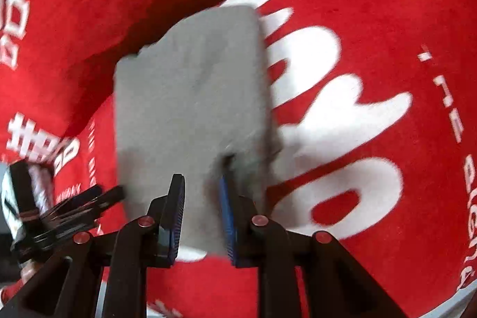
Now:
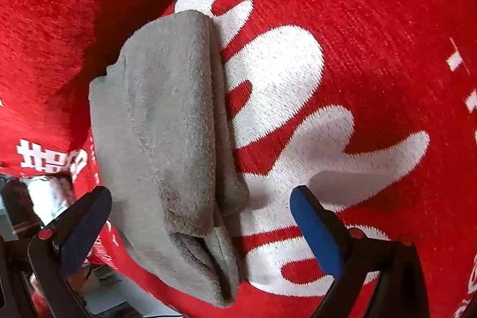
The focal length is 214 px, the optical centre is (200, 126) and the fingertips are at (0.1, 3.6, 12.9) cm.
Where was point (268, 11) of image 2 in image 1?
[303, 16]
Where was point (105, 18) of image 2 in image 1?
[164, 0]
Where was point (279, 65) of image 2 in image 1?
[309, 51]
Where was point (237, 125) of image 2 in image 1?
[275, 90]
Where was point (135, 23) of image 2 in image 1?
[184, 12]
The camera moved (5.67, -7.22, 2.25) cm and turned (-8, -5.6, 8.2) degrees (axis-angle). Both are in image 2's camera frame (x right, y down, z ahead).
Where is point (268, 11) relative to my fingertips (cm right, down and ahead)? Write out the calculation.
In image 1: (303, 16)
Lens distortion: too large to triangulate
Depth by eye ≈ 13.8 cm
Right of the camera ≈ 5.1 cm
Down from the camera ≈ -8.6 cm
From the fingertips = (right, down, depth) - fingertips = (5.1, -8.6, 13.8) - (0.1, 3.6, 12.9) = (5.0, -12.2, 0.9) cm
Would closing now pinch that exact spot? no
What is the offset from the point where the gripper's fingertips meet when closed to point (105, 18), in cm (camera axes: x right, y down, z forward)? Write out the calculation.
In image 1: (164, 0)
Lens distortion: too large to triangulate
Depth by eye ≈ 20.1 cm
Right of the camera ≈ -10.7 cm
Down from the camera ≈ -12.1 cm
From the fingertips = (right, down, depth) - fingertips = (-10.7, -12.1, 20.1) - (0.1, 3.6, 12.9) = (-10.8, -15.7, 7.2) cm
Would closing now pinch that exact spot? no
